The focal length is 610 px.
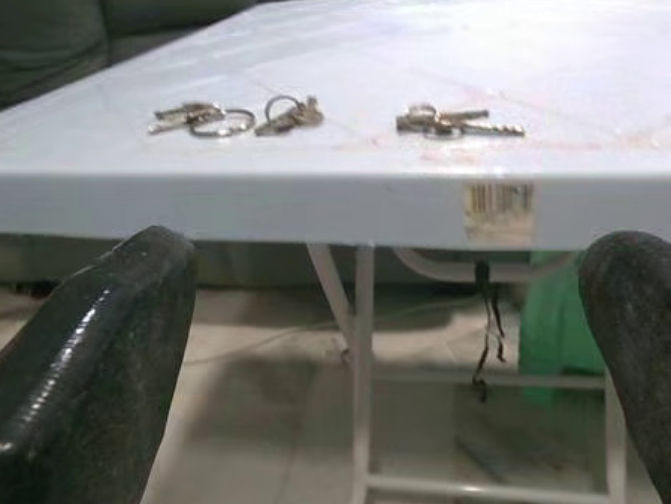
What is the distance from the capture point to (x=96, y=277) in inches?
3.01

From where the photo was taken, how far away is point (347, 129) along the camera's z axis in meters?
0.348

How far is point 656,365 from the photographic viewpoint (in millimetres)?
77

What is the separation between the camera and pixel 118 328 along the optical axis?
6.9cm

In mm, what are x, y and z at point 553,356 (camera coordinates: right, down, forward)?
(366, 174, 1008)

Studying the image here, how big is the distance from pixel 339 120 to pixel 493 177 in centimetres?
11.9

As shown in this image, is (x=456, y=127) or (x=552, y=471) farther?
(x=552, y=471)

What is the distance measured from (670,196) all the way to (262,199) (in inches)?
7.73

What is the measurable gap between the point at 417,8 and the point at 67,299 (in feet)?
2.415

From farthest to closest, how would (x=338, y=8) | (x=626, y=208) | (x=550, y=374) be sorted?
(x=550, y=374)
(x=338, y=8)
(x=626, y=208)

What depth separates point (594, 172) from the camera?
10.54 inches

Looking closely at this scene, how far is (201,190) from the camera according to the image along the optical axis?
32.6 cm

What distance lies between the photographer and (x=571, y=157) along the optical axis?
0.904ft

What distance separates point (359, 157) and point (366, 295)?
51.7 cm

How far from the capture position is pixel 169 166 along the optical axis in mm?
326

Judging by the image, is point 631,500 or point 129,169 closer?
point 129,169

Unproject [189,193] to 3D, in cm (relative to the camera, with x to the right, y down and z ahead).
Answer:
(-7.8, -3.2, 32.8)

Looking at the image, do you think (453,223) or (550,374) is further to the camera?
(550,374)

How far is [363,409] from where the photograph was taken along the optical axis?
2.706 feet

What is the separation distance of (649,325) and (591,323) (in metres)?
0.020

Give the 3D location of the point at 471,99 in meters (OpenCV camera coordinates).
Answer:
(0.087, -0.097, 0.375)

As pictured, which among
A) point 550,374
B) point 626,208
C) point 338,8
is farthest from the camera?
point 550,374

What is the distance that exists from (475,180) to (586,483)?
0.807 metres
